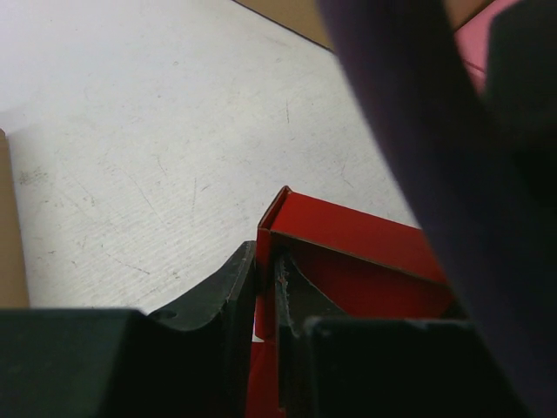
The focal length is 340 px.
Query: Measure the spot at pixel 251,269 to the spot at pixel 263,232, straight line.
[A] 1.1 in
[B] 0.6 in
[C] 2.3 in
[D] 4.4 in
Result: B
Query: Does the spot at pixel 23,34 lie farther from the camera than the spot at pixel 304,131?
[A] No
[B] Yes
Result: B
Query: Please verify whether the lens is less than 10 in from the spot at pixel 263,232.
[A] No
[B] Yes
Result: B
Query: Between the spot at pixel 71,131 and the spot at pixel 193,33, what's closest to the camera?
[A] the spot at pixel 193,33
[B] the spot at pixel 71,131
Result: B
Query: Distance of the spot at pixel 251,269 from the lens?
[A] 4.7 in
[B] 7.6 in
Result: A
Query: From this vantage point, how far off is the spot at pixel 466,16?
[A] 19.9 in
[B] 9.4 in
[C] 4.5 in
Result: B
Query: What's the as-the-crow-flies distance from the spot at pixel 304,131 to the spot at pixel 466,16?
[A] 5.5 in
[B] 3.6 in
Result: A
